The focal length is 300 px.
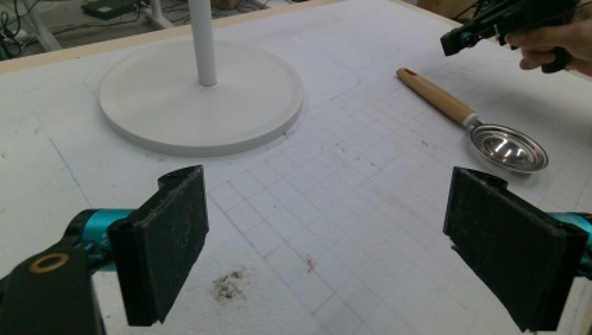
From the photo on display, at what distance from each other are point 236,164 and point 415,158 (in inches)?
6.73

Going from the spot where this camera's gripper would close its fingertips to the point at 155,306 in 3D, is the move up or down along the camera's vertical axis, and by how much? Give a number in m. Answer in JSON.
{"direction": "down", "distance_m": 0.024}

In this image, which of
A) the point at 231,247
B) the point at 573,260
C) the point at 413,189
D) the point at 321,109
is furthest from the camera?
the point at 321,109

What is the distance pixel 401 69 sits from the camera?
0.398 metres

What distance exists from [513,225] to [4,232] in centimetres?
27.4

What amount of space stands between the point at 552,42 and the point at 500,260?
15.03 inches

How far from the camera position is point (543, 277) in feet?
0.209

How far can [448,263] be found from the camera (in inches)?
8.61

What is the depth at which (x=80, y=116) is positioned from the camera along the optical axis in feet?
0.925

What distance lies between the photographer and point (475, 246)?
8.6 cm

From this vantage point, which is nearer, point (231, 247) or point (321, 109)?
point (231, 247)

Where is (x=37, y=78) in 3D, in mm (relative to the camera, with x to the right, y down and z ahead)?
(-271, -93, 315)

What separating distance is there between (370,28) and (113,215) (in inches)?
21.29

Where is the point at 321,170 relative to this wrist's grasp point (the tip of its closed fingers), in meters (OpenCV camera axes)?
(0.013, -0.004, 0.155)

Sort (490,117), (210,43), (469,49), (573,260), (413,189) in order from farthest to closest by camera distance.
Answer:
(469,49), (490,117), (210,43), (413,189), (573,260)

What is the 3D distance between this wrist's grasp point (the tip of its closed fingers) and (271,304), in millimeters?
107

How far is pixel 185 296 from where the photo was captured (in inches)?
7.14

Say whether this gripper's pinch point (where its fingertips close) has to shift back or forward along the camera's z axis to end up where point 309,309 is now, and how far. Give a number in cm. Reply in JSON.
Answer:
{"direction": "forward", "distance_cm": 7.1}

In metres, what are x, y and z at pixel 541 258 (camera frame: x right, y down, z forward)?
(0.053, 0.020, 0.065)

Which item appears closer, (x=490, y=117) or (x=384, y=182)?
(x=384, y=182)

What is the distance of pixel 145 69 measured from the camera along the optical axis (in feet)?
1.086

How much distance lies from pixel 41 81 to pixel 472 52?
60.1 centimetres

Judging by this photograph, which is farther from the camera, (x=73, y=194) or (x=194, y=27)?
(x=194, y=27)

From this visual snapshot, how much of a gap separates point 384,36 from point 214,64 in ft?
1.052

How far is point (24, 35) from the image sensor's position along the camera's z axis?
1.493 metres

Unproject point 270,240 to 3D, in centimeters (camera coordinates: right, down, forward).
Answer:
(-1.8, 5.2, 21.4)

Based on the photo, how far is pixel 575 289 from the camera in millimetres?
217
